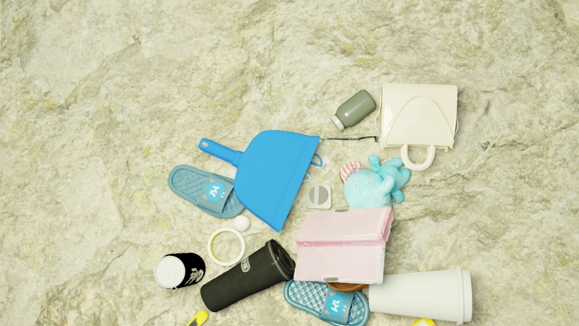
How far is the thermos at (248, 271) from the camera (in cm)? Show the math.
Edge pixels: (207, 308), (288, 253)
Real span across the view ≈ 23.2 cm
Span in pixels = √((288 − 207)² + (308 − 253)²) = 98 px
Focal length ≈ 490 px
Distance from the camera = focal length × real span ÷ span in pixels = 490 × 23.2 ÷ 98 = 116.0 cm
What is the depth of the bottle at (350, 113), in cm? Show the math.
Edge pixels: (335, 125), (372, 96)
Real span across the view ≈ 11.4 cm
Span in pixels = √((372 − 335)² + (125 − 96)²) = 47 px
Distance from the camera = focal length × real span ÷ span in pixels = 490 × 11.4 ÷ 47 = 118.9 cm
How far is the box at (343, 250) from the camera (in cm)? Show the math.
Edge pixels: (295, 239), (388, 239)
Real span across the view ≈ 20.6 cm
Span in pixels = 388 − 295 = 93 px
Distance from the camera = focal length × real span ÷ span in pixels = 490 × 20.6 ÷ 93 = 108.5 cm
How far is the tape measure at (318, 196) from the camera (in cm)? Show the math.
Edge pixels: (305, 196), (331, 196)
Real span across the view ≈ 6.3 cm
Span in pixels = 331 − 305 = 26 px
Distance from the camera = focal length × real span ÷ span in pixels = 490 × 6.3 ÷ 26 = 118.7 cm
